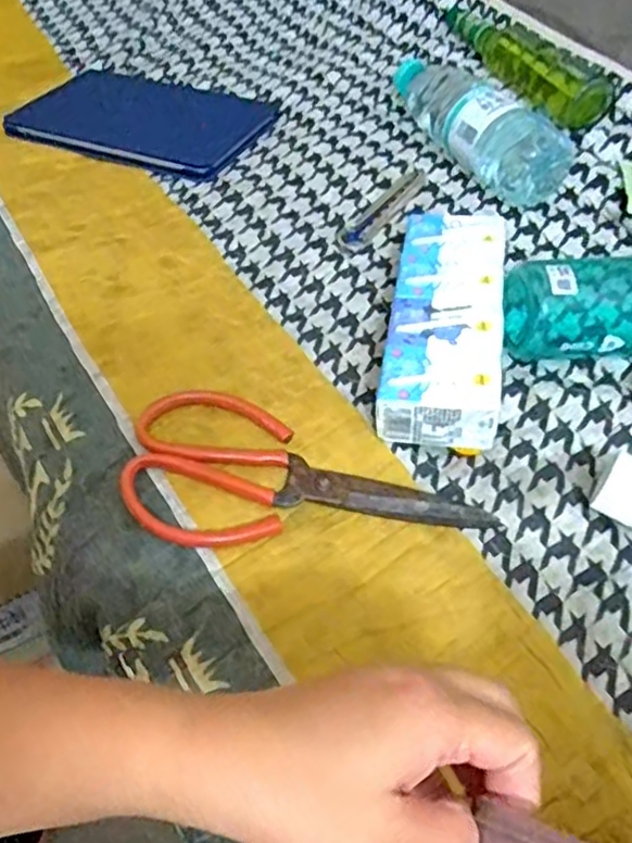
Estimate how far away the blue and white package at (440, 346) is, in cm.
50.0
